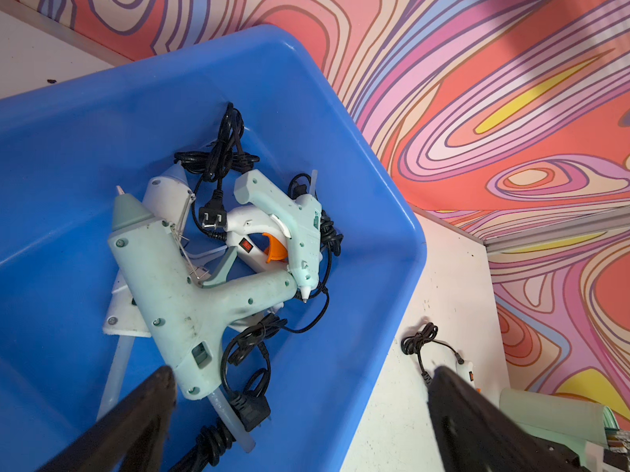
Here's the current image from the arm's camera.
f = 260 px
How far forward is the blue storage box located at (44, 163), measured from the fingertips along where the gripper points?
~11.4 centimeters
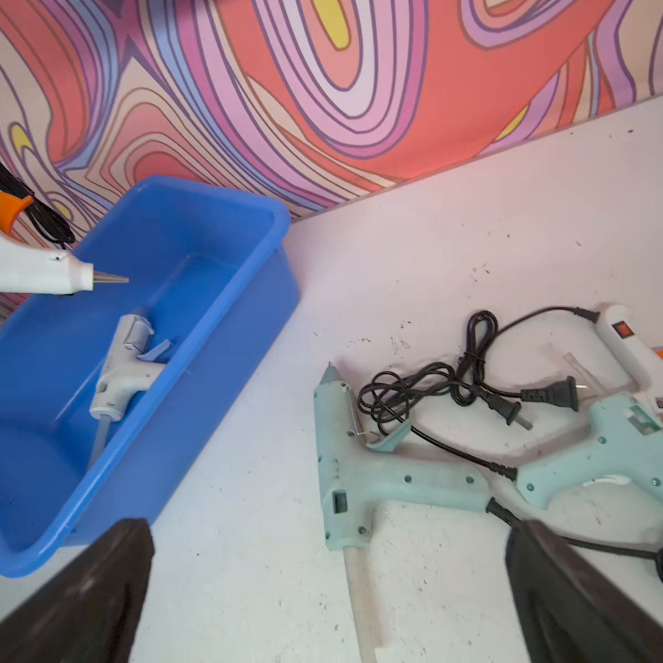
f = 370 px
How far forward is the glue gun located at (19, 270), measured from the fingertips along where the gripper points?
~18.4 centimeters
